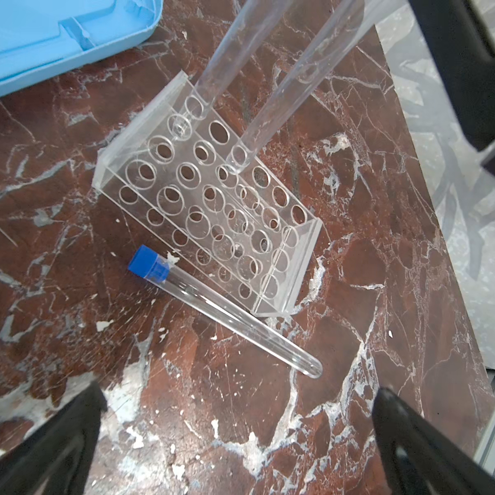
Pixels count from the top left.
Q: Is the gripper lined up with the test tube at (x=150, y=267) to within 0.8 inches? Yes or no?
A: no
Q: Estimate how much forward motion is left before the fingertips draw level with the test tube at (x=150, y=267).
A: 2.9 inches
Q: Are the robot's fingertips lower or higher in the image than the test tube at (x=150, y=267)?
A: lower
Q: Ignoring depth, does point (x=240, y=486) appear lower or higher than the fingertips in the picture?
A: lower
